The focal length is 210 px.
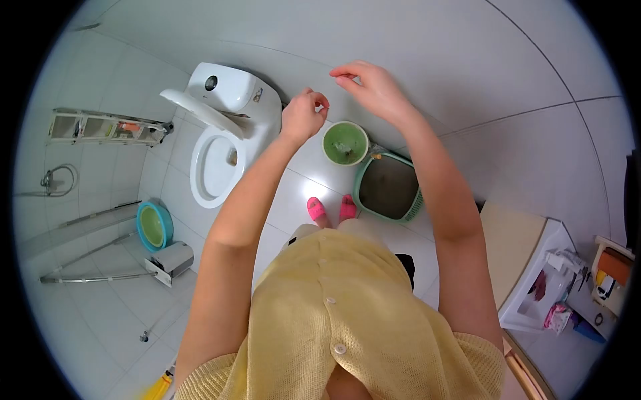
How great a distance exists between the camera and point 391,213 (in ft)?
3.99

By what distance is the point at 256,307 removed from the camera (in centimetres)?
21.4

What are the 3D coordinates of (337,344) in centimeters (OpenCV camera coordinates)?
(1.2, 14.5, 17.3)

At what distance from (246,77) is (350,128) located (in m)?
0.57

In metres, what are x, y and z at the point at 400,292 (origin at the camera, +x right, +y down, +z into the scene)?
(0.097, 0.118, 0.238)

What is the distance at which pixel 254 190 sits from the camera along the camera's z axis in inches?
11.15

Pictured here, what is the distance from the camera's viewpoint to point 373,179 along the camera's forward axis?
1.25 metres

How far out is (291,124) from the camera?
333mm

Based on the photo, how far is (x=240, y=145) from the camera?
94.4 centimetres

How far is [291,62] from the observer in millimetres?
878

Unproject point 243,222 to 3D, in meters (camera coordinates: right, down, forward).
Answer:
(-0.116, 0.028, 0.271)

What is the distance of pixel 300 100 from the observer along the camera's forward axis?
333 mm

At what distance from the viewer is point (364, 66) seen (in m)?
0.26
